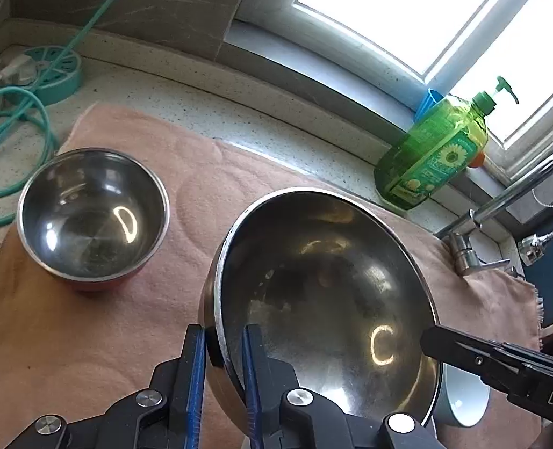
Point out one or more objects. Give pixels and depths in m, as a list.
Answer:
- small steel bowl [94, 220]: 0.235 m
- large steel bowl [317, 301]: 0.183 m

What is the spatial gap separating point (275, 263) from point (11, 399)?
0.695 feet

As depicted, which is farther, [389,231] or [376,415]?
[389,231]

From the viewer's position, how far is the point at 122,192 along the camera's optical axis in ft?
0.796

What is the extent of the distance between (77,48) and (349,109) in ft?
1.428

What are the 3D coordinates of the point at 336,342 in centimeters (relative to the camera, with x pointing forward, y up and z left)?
(17.8, -6.6, -3.6)

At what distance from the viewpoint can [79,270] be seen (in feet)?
0.697

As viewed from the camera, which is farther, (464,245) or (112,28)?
(464,245)

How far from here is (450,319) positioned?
41.6 cm

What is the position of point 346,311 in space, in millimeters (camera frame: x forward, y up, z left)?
(188, -50, -42)

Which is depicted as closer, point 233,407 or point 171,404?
point 171,404

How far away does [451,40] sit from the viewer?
0.499 meters

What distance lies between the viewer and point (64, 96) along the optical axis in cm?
34.1

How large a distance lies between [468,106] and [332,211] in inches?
14.51

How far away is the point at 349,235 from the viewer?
0.644 ft

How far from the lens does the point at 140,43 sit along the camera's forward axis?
0.398m

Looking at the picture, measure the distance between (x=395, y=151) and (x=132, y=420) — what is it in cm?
52.8

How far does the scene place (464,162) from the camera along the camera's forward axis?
44.1cm
